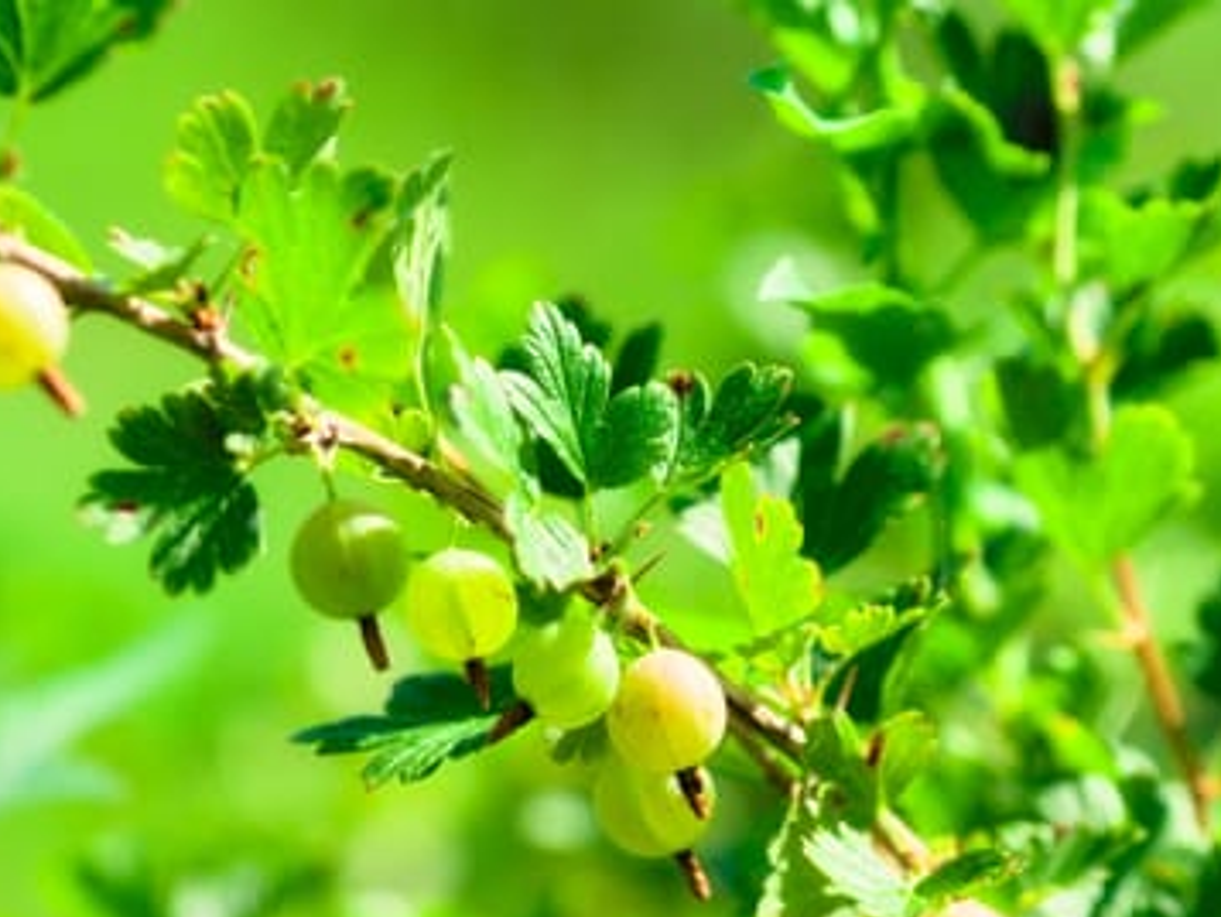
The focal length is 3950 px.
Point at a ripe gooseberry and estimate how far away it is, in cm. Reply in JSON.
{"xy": [350, 566], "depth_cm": 48.9}
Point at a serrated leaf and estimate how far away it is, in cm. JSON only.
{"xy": [326, 282], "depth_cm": 49.3}
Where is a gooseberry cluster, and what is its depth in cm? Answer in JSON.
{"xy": [545, 668], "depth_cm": 47.6}
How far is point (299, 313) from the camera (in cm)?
49.6
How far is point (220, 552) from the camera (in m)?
0.494
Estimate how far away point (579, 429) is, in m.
0.494
